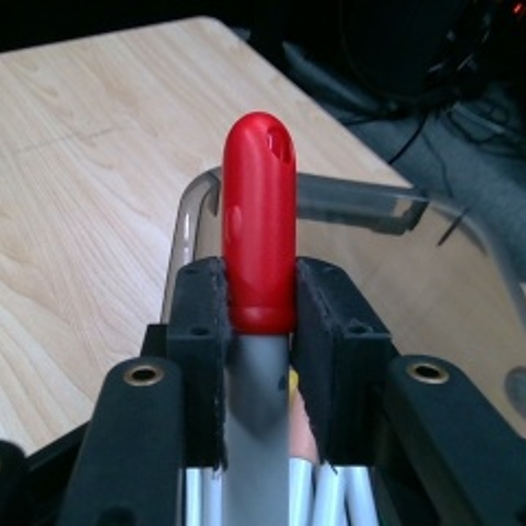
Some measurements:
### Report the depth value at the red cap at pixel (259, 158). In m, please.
Approx. 0.11 m

